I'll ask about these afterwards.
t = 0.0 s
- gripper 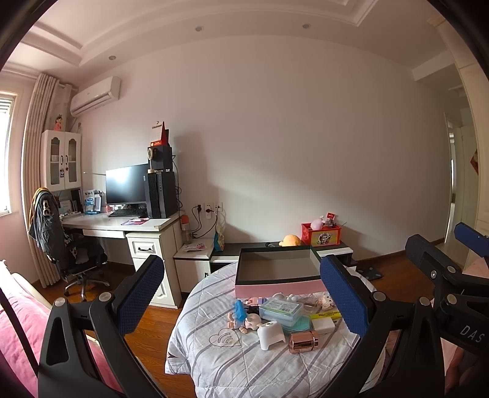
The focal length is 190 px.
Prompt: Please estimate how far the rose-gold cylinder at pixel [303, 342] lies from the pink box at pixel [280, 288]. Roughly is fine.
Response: About 0.2 metres

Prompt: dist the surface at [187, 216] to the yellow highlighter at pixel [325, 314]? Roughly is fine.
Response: About 1.4 metres

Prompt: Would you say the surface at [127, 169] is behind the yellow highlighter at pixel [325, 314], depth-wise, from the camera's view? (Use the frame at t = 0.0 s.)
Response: Yes

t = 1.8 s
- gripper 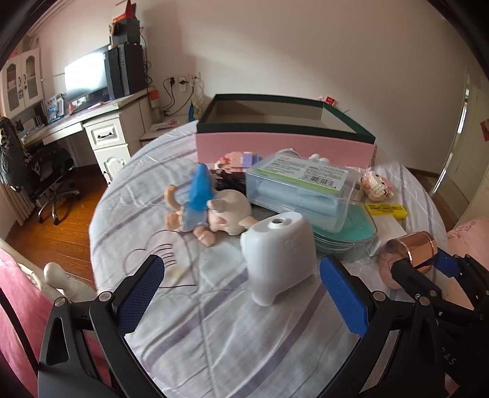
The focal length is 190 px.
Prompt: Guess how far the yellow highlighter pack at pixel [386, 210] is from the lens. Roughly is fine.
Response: About 0.2 metres

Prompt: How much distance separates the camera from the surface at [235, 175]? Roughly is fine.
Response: About 0.2 metres

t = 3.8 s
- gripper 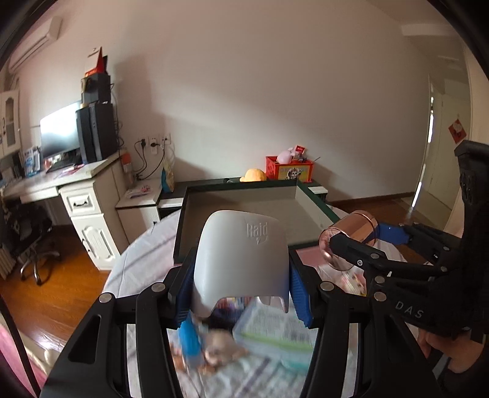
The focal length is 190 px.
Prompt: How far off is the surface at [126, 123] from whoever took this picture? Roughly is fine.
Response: About 1.1 metres

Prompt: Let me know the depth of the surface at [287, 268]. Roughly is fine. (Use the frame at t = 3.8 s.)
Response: About 0.1 metres

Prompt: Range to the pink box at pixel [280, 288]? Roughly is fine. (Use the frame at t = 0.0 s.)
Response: About 0.5 metres

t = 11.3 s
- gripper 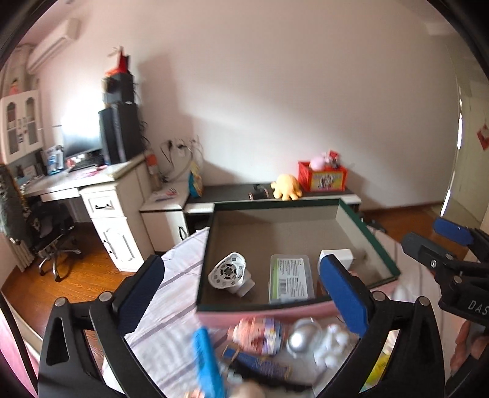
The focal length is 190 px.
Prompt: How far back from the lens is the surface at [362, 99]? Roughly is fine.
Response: About 1.1 metres

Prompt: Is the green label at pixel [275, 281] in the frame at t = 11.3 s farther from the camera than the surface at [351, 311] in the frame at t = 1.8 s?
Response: Yes

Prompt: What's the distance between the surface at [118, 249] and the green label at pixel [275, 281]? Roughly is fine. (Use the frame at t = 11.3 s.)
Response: About 1.2 metres

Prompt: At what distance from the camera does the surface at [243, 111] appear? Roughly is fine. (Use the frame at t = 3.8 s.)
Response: About 1.3 metres

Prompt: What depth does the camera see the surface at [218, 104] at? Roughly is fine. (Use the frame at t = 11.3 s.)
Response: About 1.2 metres

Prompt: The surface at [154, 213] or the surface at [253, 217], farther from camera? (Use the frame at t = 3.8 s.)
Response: The surface at [154, 213]

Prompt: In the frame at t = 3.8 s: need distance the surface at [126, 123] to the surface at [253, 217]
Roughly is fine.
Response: About 1.5 metres

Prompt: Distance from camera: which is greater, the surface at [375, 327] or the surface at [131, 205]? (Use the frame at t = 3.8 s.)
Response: The surface at [131, 205]

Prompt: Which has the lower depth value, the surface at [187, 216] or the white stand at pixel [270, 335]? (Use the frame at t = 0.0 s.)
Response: The white stand at pixel [270, 335]

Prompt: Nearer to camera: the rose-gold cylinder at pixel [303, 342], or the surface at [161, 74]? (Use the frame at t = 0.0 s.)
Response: The rose-gold cylinder at pixel [303, 342]

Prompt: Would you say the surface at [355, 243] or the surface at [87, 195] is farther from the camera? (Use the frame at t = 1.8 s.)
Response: The surface at [87, 195]

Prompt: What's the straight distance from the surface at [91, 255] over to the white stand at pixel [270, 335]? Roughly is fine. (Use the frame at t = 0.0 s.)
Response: About 1.8 metres

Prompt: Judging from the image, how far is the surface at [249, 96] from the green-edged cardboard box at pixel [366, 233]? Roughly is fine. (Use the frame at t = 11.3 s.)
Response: About 1.2 metres

